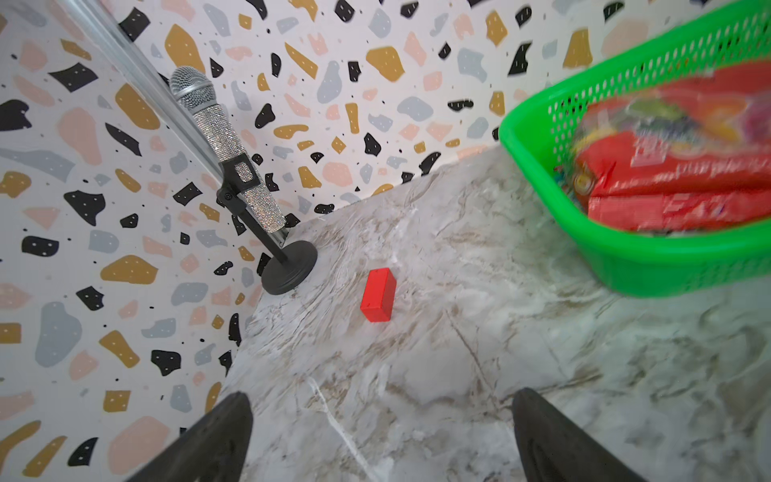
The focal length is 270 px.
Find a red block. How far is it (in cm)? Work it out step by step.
Location: (381, 282)
Edge pixels: (364, 292), (393, 297)
Apparent span = sqrt((393 - 364)^2 + (297 - 292)^2) = 29 px
True span ≈ 3.6 cm
Depth = focal length * true span / apparent span = 270 * 3.6 / 29 = 33.5 cm
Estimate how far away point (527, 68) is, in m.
0.420
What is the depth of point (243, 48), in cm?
41.3
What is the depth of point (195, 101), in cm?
33.9
